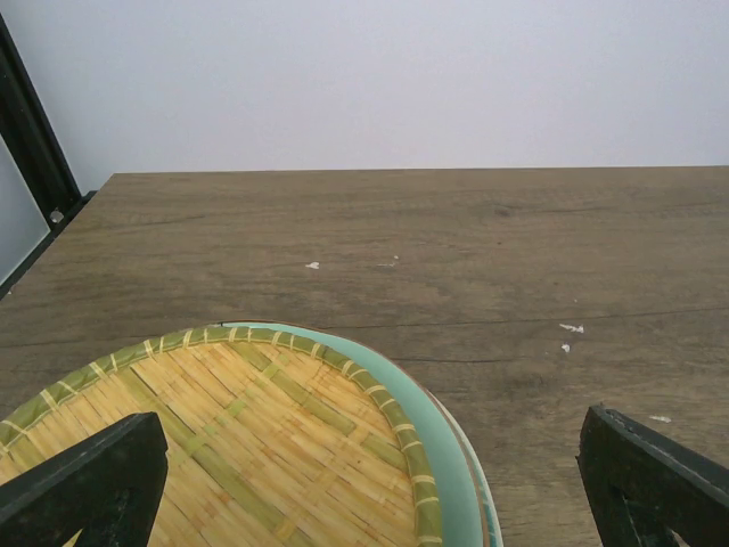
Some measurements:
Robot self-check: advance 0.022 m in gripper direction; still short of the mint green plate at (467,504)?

Yes.

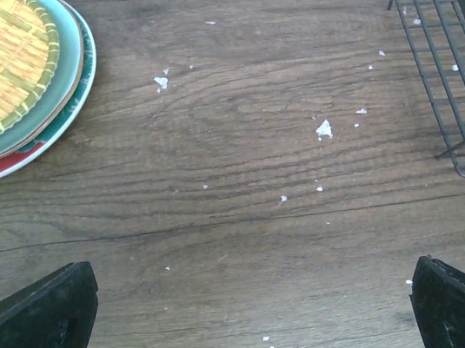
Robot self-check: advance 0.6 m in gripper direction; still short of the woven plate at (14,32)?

No.

